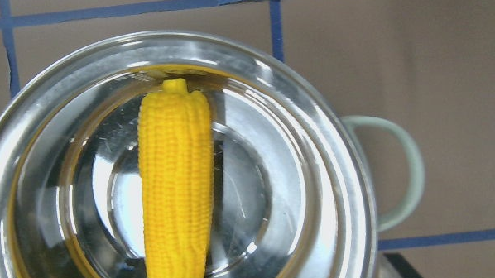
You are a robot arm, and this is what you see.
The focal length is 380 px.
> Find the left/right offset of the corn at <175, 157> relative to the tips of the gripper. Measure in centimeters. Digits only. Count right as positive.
-5.1
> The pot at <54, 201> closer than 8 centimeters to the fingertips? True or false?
false
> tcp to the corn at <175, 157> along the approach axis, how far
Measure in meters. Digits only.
0.103
